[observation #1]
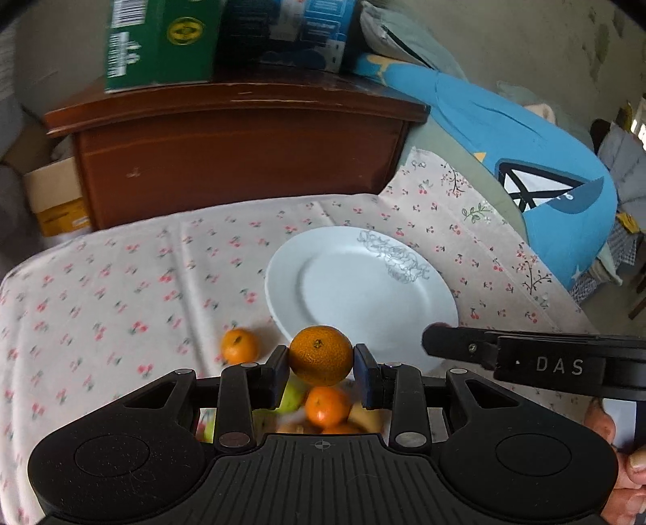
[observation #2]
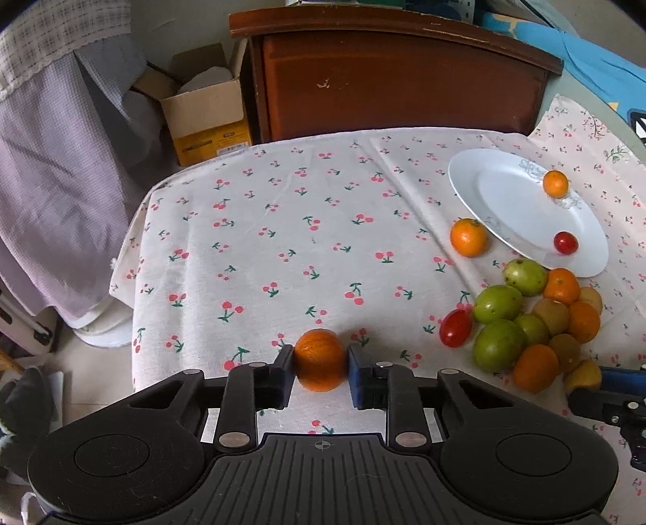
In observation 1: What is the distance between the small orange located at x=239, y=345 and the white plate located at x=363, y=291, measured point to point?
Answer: The actual distance between the small orange located at x=239, y=345 and the white plate located at x=363, y=291 is close to 147 mm.
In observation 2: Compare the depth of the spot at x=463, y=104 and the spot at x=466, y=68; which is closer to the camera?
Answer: Of the spot at x=466, y=68 and the spot at x=463, y=104, the one nearer the lens is the spot at x=466, y=68.
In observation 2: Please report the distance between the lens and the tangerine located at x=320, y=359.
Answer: As far as I can tell, the tangerine located at x=320, y=359 is 132 mm from the camera.
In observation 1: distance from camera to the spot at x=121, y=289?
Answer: The estimated depth of the spot at x=121, y=289 from the camera is 255 mm.
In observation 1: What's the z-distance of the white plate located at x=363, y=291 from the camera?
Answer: The distance from the camera to the white plate located at x=363, y=291 is 315 mm.
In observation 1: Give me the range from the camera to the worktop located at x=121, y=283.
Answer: The z-distance from the camera to the worktop located at x=121, y=283 is 260 mm.
